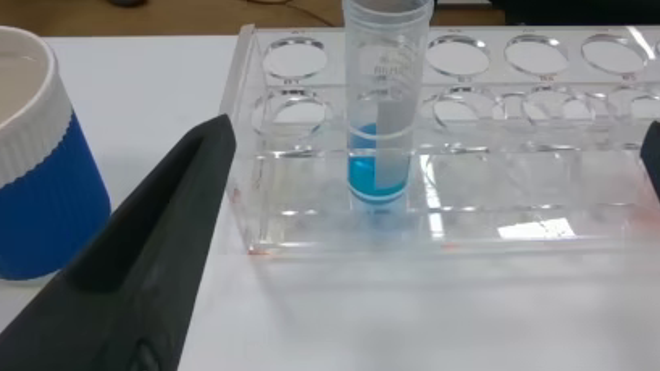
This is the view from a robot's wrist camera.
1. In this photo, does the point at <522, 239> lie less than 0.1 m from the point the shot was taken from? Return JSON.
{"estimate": false}
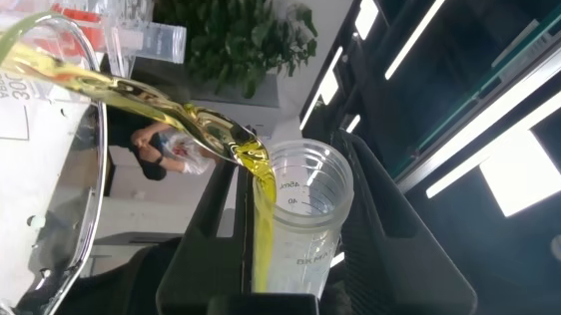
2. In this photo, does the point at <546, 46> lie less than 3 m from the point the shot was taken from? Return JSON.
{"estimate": true}
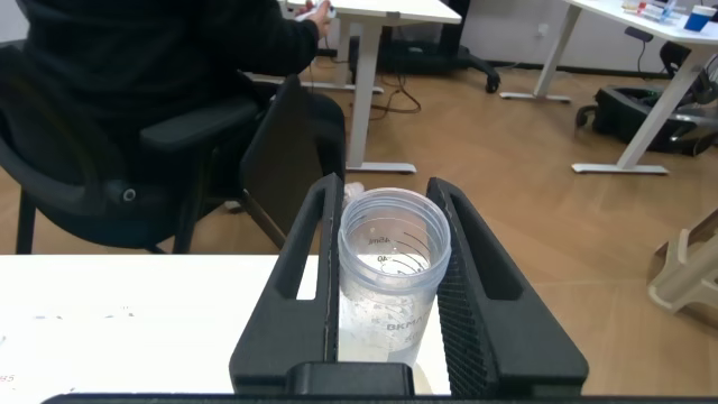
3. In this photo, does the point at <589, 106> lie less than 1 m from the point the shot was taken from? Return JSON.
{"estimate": false}
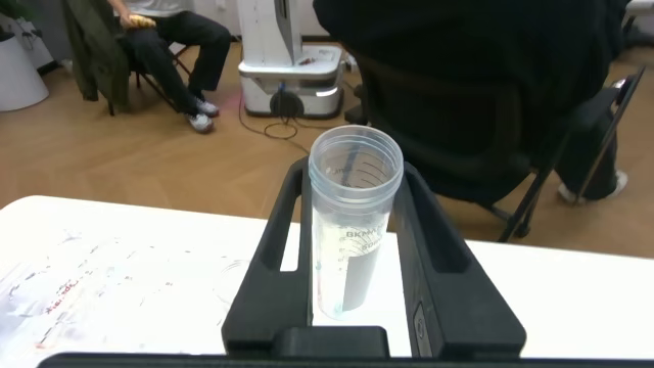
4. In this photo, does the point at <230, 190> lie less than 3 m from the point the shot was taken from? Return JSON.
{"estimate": true}
